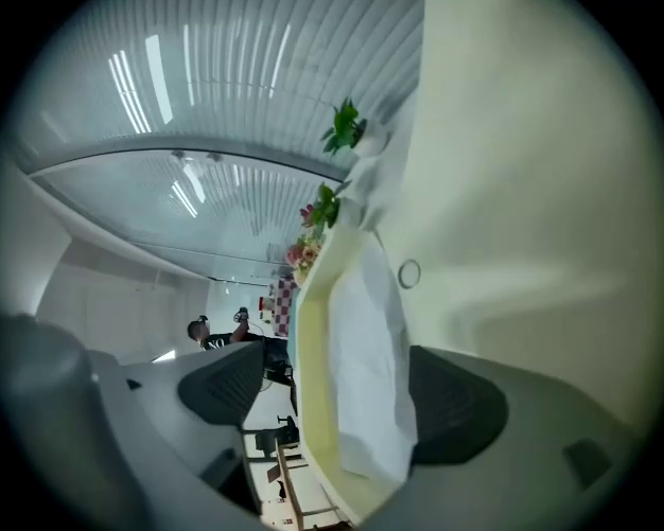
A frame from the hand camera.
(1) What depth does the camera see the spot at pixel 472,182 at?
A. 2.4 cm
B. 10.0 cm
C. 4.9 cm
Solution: B
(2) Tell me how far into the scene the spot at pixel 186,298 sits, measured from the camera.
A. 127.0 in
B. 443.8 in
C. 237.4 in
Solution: A
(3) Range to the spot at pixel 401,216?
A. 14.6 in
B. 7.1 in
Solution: B
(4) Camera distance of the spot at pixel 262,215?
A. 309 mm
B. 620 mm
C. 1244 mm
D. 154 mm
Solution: B
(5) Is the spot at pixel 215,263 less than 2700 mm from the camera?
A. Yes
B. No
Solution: A
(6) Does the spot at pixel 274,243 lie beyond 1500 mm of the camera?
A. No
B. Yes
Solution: A
